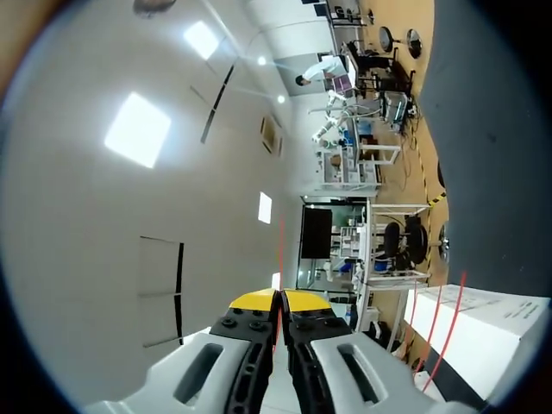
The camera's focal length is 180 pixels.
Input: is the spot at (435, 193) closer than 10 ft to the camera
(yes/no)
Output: yes
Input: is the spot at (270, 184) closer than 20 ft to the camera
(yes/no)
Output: yes
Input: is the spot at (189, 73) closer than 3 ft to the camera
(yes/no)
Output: no
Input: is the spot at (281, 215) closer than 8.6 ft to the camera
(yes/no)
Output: no
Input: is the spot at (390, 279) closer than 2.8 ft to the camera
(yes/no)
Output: no
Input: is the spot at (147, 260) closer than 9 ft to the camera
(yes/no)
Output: yes
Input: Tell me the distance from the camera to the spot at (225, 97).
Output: I'd say 7.8 ft.
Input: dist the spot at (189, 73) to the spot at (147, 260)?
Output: It's about 7.3 ft.
